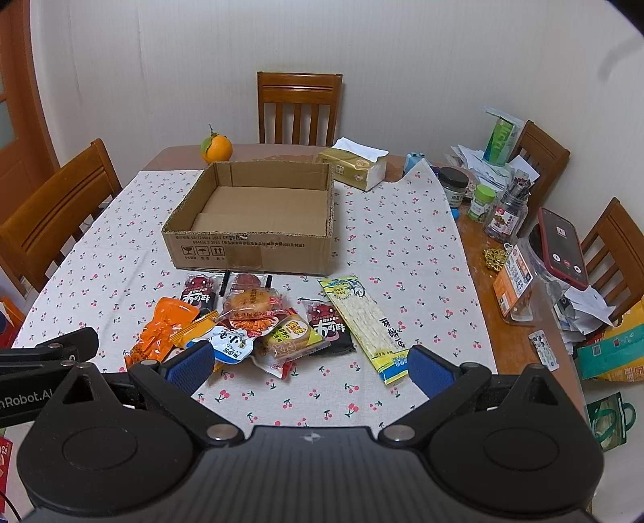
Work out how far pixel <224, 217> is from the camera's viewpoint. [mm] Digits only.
541
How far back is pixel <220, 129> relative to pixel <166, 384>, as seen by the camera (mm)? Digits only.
1330
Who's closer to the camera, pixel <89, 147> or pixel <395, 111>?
pixel <89, 147>
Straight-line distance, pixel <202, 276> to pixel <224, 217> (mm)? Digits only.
151
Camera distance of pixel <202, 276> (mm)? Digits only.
438
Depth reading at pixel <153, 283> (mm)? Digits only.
441
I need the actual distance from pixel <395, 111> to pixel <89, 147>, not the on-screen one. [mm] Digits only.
1308
